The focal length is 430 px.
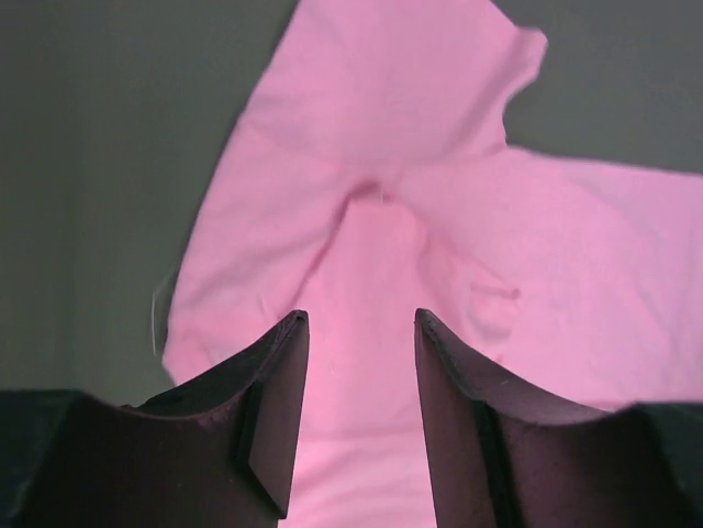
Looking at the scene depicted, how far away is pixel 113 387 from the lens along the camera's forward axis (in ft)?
0.846

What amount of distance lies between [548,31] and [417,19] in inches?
4.80

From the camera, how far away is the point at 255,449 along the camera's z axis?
0.260ft

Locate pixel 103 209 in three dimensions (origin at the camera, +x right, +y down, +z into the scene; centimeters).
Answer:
(-14.6, -3.2, 24.4)

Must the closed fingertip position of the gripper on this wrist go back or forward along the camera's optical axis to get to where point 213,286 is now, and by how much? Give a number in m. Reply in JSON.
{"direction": "forward", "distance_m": 0.122}

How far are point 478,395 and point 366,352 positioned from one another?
241 millimetres

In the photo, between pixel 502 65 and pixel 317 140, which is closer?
pixel 317 140

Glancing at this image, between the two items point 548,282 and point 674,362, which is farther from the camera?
point 674,362

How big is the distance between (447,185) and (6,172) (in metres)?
0.272

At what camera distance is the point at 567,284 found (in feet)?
1.245

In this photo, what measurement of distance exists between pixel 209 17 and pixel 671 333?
1.669 feet

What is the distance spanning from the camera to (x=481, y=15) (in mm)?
315

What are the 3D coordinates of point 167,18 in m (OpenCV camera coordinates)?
(-0.109, -0.142, 0.244)

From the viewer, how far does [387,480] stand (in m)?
0.335

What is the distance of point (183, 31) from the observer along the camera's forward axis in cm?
24.8

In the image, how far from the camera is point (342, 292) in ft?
0.989

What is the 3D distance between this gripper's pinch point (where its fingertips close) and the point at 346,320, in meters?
0.157

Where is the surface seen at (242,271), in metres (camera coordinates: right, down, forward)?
(-0.074, 0.004, 0.276)

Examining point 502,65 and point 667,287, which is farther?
point 667,287

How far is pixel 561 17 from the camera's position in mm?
345

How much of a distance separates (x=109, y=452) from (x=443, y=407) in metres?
0.072

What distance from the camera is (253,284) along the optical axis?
28.0cm

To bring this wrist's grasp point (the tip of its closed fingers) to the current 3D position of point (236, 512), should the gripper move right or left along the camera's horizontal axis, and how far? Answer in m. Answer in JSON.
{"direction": "left", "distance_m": 0.022}

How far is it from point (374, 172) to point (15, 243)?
0.215 metres

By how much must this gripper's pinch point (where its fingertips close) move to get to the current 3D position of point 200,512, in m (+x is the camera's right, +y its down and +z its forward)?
(-0.024, 0.017, -0.087)

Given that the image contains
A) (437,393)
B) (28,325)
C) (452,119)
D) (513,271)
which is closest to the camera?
(437,393)

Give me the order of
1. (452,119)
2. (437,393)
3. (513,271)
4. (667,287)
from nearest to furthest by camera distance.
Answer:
(437,393) → (452,119) → (513,271) → (667,287)
